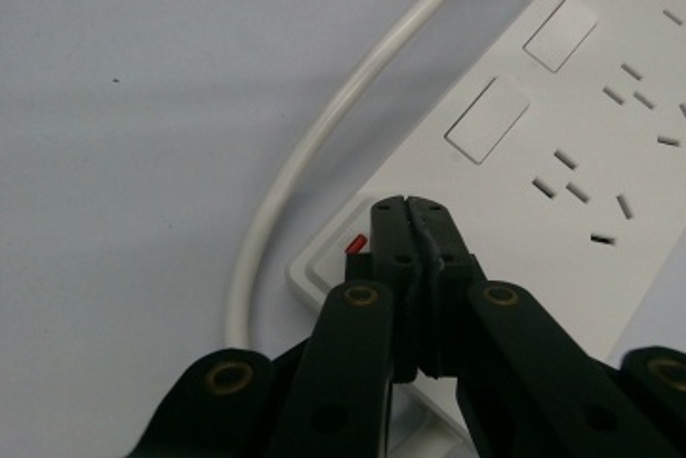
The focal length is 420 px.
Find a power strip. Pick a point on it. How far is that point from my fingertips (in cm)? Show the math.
Where the fingertips would meet: at (414, 236), depth ≈ 11.2 cm
Power strip: at (568, 147), depth ≈ 12.9 cm
Forward = object depth - fingertip depth = 12.9 - 11.2 = 1.7 cm
Right of the fingertips ≈ 5.0 cm
Down from the fingertips ≈ -2.7 cm
Distance = sqrt(forward^2 + right^2 + down^2) = sqrt(1.7^2 + 5.0^2 + (-2.7)^2) = 5.9 cm
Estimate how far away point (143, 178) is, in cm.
13.4
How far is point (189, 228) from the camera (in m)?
0.132
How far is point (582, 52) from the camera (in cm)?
13.8
